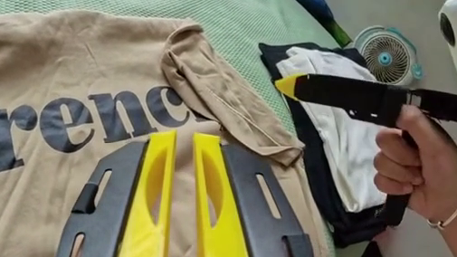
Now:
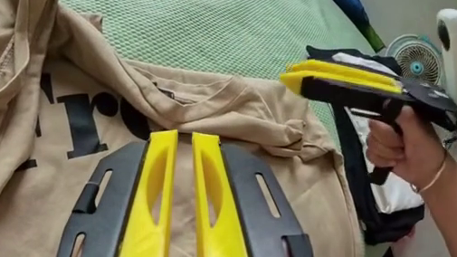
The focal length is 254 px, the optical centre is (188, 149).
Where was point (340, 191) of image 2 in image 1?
[300, 191]
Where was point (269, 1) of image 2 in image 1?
[219, 2]
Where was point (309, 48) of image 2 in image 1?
[261, 45]
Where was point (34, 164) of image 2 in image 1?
out of view
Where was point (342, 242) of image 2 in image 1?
hidden
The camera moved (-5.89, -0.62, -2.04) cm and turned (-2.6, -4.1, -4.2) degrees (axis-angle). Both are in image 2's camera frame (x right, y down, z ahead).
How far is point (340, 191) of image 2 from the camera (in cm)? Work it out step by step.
In image 1: (300, 191)
Lens distortion: too large to triangulate
Depth: about 35.9 cm
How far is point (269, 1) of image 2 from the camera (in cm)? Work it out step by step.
In image 1: (219, 2)
Lens distortion: too large to triangulate
Depth: about 55.3 cm
